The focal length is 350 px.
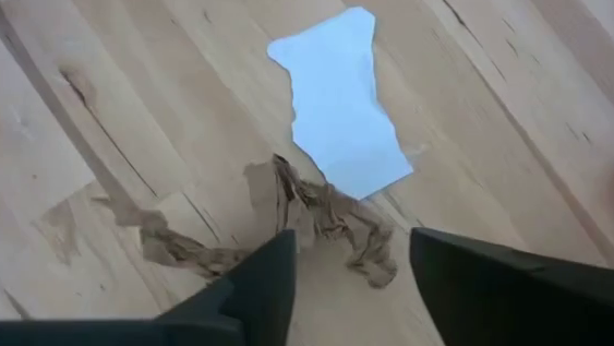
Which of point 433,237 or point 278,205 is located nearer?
point 433,237

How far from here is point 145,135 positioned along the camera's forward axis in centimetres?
20.2

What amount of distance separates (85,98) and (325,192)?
146 millimetres

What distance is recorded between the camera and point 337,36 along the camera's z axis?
0.213 meters

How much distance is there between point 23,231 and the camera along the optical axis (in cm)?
19.3

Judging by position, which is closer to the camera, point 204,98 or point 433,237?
point 433,237

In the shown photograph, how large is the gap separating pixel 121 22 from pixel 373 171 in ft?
0.562

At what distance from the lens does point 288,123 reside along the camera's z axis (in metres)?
0.206

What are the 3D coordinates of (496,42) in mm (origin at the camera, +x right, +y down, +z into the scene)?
(119, -82, 217)

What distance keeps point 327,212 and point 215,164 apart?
69 millimetres

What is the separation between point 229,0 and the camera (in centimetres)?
21.5

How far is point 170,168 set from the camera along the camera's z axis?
0.200m

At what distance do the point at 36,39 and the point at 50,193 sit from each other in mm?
90

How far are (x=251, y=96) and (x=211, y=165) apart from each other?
0.151 ft

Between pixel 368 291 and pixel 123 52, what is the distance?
0.196 metres

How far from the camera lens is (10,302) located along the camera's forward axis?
0.188m

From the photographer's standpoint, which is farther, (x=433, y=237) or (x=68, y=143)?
(x=68, y=143)

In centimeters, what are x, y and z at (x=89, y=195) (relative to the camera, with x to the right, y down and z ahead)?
(-11.9, 1.3, 19.7)

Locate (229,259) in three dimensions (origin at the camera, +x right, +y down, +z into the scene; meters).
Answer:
(-0.042, 0.048, 0.195)

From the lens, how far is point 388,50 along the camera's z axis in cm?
21.4

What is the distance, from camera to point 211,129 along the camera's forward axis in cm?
20.4
